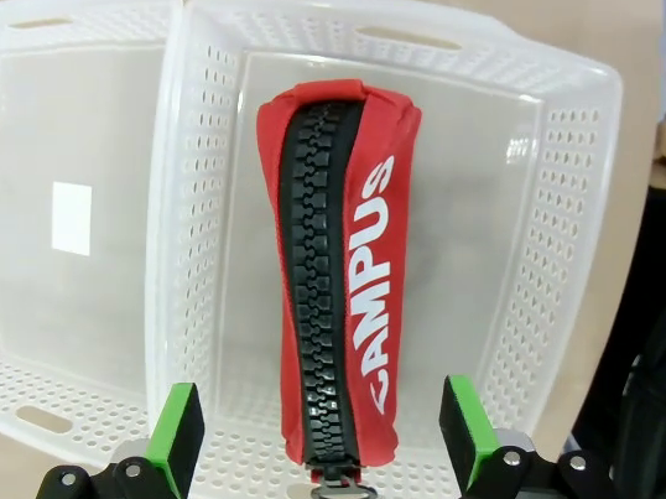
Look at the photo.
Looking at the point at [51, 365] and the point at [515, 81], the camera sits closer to the point at [515, 81].
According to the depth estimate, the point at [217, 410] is 30.9 centimeters from the camera.
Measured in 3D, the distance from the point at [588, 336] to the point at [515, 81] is 18.3 centimeters.
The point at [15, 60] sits 25.7 centimeters from the camera.
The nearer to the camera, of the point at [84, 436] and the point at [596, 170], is the point at [596, 170].
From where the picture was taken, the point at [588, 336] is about 28.1 centimeters away.
